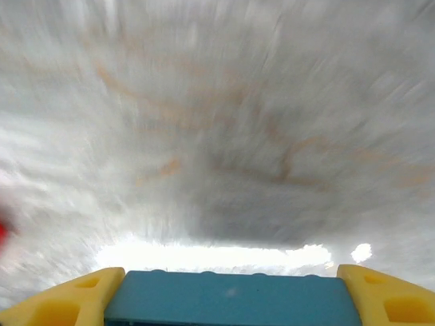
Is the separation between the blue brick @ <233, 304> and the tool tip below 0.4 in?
No

